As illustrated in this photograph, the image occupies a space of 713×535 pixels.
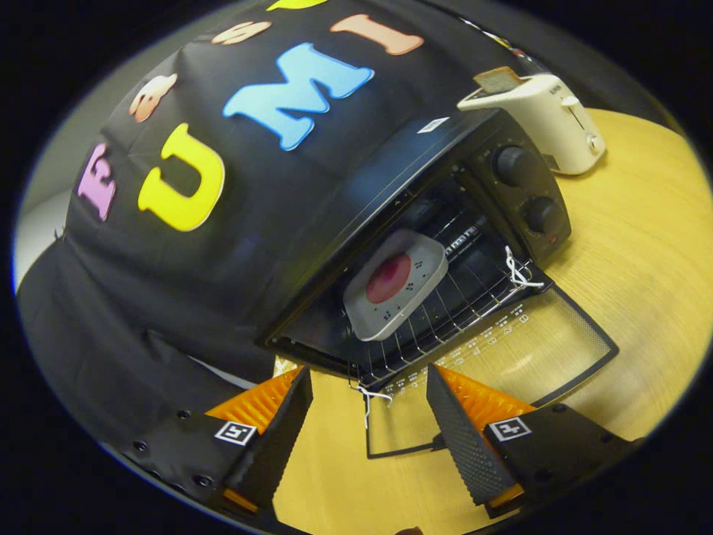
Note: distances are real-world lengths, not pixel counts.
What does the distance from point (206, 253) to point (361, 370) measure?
60.4 centimetres

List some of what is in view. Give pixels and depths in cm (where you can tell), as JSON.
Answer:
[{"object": "black toaster oven", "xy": [410, 171], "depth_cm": 14.7}, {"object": "wire rack", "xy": [454, 297]}, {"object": "cream pop-up toaster", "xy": [547, 119]}, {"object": "white square plate", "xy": [397, 283], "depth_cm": 26.8}]

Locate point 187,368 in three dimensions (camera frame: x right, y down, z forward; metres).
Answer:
(-0.551, 0.365, 0.549)

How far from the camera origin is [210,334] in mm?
727

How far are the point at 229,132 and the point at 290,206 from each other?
1.012 ft

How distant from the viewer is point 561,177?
0.735ft

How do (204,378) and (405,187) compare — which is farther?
(204,378)

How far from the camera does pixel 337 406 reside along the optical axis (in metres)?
0.281

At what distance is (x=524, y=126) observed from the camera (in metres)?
0.191

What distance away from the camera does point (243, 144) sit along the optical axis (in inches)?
19.13

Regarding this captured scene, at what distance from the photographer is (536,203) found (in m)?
0.148

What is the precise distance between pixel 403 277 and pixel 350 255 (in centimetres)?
13.0

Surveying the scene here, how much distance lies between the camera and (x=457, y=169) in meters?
0.138

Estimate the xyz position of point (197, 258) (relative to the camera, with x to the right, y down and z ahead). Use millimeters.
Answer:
(-478, -34, 603)

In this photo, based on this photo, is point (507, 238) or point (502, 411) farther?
point (507, 238)

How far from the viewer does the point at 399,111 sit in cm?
48.9

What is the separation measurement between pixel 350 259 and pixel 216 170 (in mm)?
586
